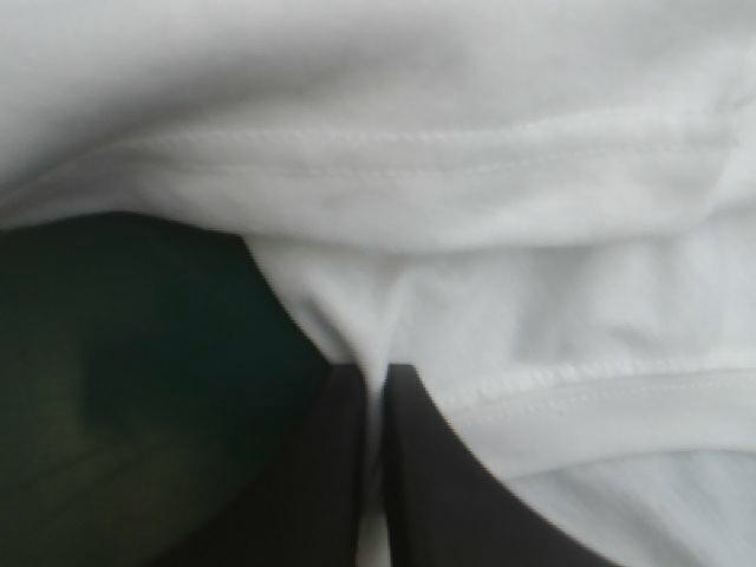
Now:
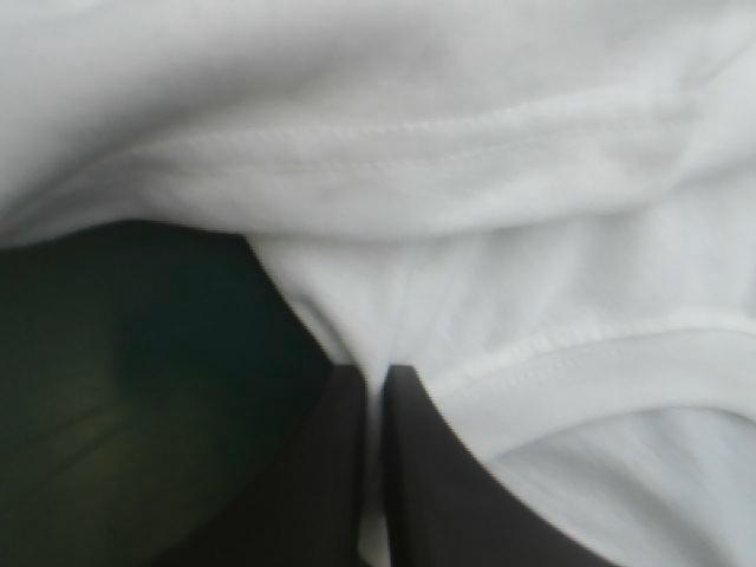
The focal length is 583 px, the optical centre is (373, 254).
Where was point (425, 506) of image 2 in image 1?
on the gripper
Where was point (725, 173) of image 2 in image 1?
out of view
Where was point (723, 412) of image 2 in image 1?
out of view
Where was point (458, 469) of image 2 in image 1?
on the gripper
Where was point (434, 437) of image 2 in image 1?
on the gripper
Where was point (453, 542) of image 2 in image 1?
on the gripper
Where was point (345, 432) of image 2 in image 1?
on the gripper
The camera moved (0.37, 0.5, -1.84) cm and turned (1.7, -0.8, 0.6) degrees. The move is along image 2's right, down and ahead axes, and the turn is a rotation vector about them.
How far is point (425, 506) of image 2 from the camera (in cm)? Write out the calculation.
Match in image 1: it moves with the camera, so can't triangulate
Estimated depth ≈ 7.0 cm
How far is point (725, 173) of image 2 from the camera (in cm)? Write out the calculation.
Match in image 1: out of view, so can't triangulate
Estimated depth ≈ 13.8 cm
